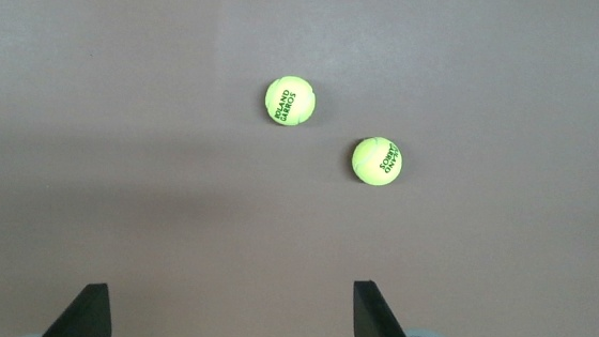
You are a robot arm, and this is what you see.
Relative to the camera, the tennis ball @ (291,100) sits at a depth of 54.6 centimeters.
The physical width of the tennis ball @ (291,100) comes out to 6.6 centimeters.
